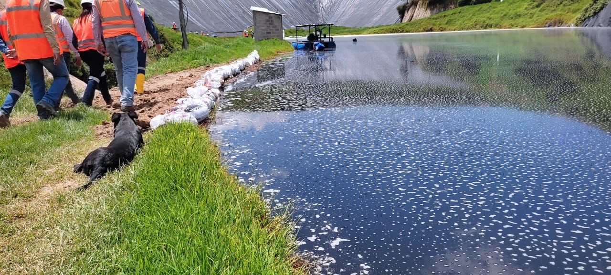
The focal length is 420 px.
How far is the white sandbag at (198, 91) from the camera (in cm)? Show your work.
Endpoints: (186, 91), (208, 89)
Real size ≈ 35.0 cm
Apparent size = √((208 - 186)² + (91 - 89)²) = 22 px
Depth = focal length × real size / apparent size = 420 × 35.0 / 22 = 668.2 cm
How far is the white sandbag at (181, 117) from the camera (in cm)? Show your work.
Endpoints: (164, 117), (197, 119)
Real size ≈ 36.8 cm
Apparent size = √((197 - 164)² + (119 - 117)²) = 33 px
Depth = focal length × real size / apparent size = 420 × 36.8 / 33 = 468.4 cm
